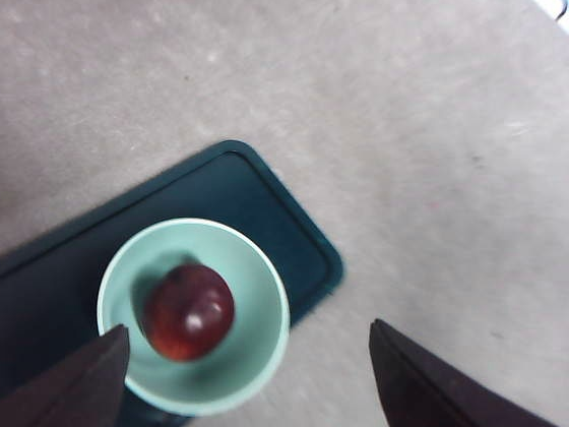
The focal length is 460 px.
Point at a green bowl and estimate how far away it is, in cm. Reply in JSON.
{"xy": [263, 346], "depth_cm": 31.4}
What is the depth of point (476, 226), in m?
0.479
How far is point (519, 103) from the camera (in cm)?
59.0
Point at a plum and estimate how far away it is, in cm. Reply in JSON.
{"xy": [188, 312], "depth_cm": 29.7}
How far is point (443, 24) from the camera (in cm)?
60.8
